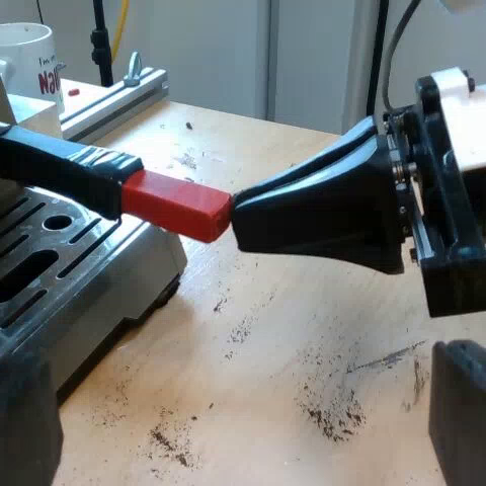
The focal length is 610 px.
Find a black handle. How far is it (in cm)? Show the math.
Pixel: (87, 174)
Edge pixels: (54, 192), (71, 142)
Size in pixels = √((71 − 54)² + (192 − 142)²) = 53 px
Actual size ≈ 2.6 cm
Distance from the camera = focal length × actual size ÷ size in pixels = 610 × 2.6 ÷ 53 = 29.9 cm
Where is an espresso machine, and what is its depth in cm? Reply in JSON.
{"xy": [19, 278], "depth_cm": 37.9}
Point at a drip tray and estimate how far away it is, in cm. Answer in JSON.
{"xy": [44, 275], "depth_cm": 37.3}
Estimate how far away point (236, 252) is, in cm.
49.1
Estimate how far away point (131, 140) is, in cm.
65.9
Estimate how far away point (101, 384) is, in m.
0.377
